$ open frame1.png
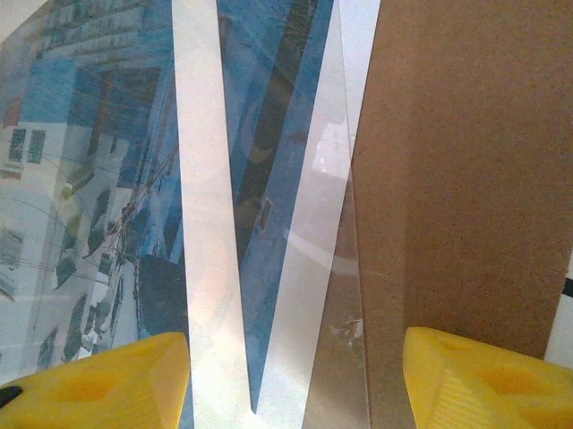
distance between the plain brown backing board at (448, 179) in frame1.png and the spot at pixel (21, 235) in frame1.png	0.22 meters
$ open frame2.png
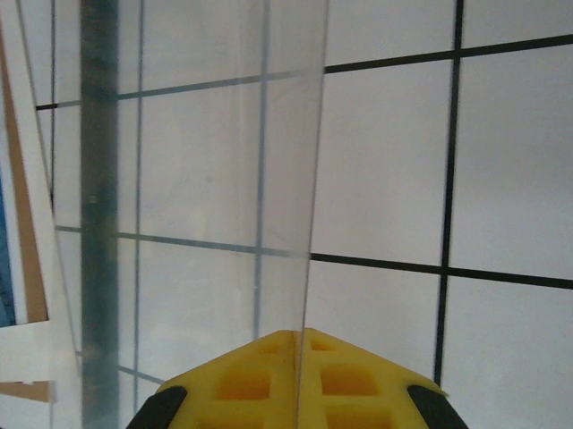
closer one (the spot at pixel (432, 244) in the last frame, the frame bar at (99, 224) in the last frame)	the spot at pixel (432, 244) in the last frame
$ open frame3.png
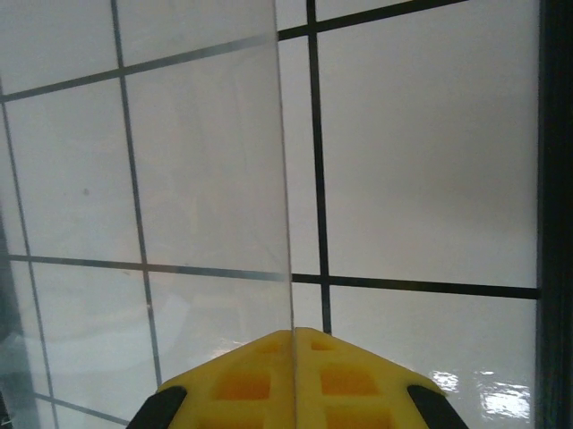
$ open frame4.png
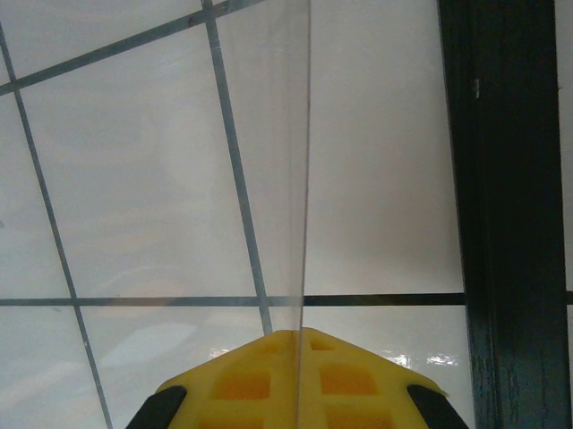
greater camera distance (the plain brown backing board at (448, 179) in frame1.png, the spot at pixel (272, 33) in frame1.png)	the spot at pixel (272, 33) in frame1.png
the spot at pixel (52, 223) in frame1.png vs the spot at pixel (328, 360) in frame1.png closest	the spot at pixel (328, 360) in frame1.png
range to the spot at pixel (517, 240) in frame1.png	0.08 meters
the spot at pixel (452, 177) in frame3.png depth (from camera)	0.12 meters
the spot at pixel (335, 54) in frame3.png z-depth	0.13 meters
